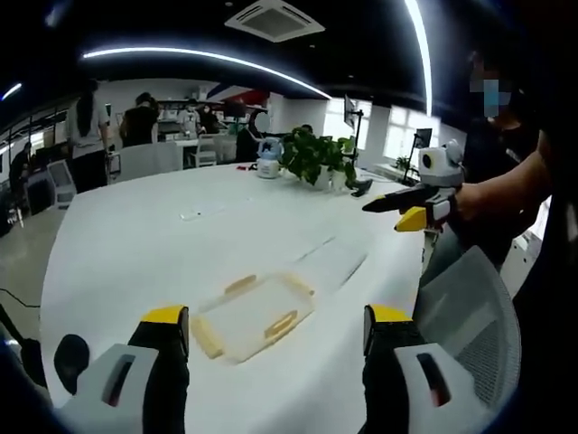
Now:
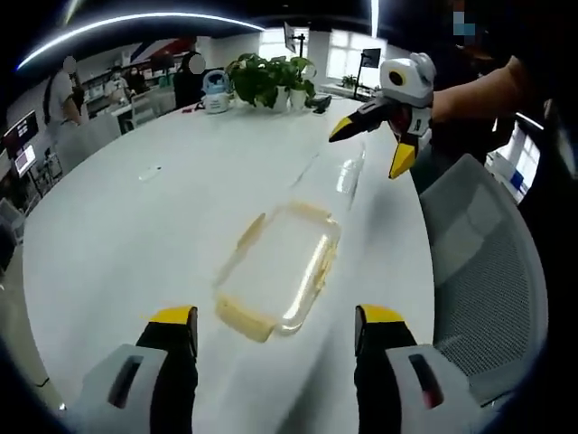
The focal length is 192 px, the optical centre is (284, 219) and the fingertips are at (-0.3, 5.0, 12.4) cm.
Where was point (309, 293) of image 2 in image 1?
[262, 342]
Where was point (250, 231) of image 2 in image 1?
[238, 285]
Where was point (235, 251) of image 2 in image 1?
[224, 294]
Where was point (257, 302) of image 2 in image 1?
[223, 333]
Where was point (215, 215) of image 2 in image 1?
[223, 264]
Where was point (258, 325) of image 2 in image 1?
[215, 347]
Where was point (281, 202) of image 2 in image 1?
[277, 272]
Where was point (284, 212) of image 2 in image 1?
[274, 279]
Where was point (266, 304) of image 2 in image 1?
[228, 337]
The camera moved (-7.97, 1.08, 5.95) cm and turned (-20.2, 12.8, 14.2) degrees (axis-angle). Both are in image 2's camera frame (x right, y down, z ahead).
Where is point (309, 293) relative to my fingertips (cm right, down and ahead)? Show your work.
Match in image 1: (262, 342)
Lens distortion: large, but it mostly cancels out here
With the camera's turn undone = (262, 342) rotated by (20.2, -12.8, -14.2) degrees = (244, 270)
Disparity in x = 244 - 309 = -65 px
Pixels from centre = 244 - 284 = -40 px
Depth = (focal length * move right - pixels from centre * move ahead) / disparity = (192 * (-7.97) - (-40) * 5.95) / (-65) = (-1530.24 - (-238)) / (-65) = -1292.24 / (-65) = 19.9 cm
Right of the camera: about 2.7 cm
Down from the camera: about 8.1 cm
Offset = (right, down, depth) - fingertips = (2.7, 8.1, 19.9) - (-0.3, 5.0, 12.4) = (3.0, 3.1, 7.5) cm
Would the fingertips close on that exact spot? no
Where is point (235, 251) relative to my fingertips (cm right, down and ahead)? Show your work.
Match in image 1: (224, 294)
Lens distortion: small
With the camera's turn undone = (224, 294) rotated by (20.2, -12.8, -14.2) degrees = (193, 244)
Disparity in x = 193 - 235 = -42 px
Pixels from centre = 193 - 284 = -91 px
Depth = (focal length * move right - pixels from centre * move ahead) / disparity = (192 * (-7.97) - (-91) * 5.95) / (-42) = (-1530.24 - (-541.45)) / (-42) = -988.79 / (-42) = 23.5 cm
Right of the camera: about -6.2 cm
Down from the camera: about 4.1 cm
Offset = (right, down, depth) - fingertips = (-6.2, 4.1, 23.5) - (-0.3, 5.0, 12.4) = (-5.9, -0.9, 11.1) cm
Would the fingertips close on that exact spot? no
